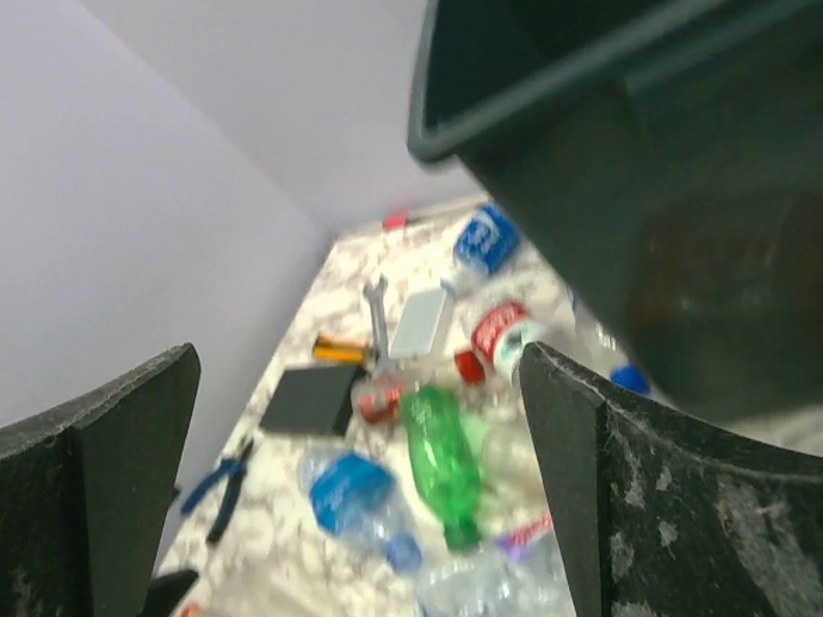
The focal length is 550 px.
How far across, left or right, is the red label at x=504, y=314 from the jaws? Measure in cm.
13.8 centimetres right.

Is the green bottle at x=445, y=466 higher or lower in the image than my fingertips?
Lower.

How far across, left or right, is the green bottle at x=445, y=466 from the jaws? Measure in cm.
6.7 centimetres right.

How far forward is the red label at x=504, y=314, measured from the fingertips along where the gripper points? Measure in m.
Approx. 0.265 metres.

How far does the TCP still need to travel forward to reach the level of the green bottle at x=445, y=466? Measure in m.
Approx. 0.117 metres.

